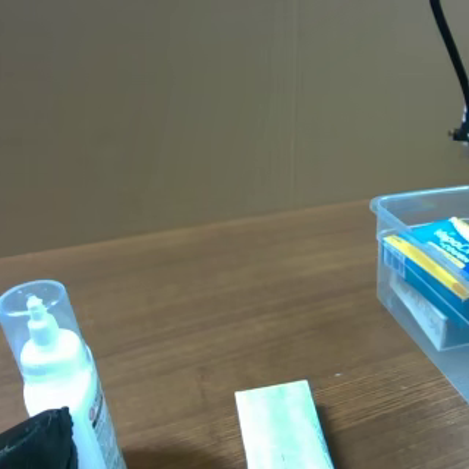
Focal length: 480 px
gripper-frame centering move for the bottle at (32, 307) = 0.120 metres left, 0.036 metres down
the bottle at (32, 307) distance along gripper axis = 0.107 metres
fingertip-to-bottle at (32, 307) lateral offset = 0.120 metres left
